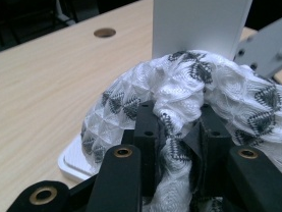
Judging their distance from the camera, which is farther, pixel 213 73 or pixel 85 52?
pixel 85 52

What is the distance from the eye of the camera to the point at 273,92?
0.088 m

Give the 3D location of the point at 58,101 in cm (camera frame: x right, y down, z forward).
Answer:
(-12.2, -0.7, 33.7)

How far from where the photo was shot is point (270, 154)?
0.287 feet

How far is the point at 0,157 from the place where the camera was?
270 millimetres

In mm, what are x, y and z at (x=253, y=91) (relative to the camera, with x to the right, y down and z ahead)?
(47, -6, 90)

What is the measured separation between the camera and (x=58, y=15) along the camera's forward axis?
1.845 metres

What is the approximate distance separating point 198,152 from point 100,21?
0.522m

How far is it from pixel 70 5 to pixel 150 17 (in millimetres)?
1120

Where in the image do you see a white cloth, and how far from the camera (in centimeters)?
(183, 93), 9.0 centimeters

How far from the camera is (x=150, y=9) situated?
585 millimetres

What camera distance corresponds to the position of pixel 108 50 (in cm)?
43.9

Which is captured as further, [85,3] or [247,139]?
[85,3]

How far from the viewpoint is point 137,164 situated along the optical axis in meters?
0.065

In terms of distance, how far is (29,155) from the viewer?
0.889 feet

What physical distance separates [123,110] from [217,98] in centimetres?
4.8

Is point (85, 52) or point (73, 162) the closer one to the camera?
point (73, 162)
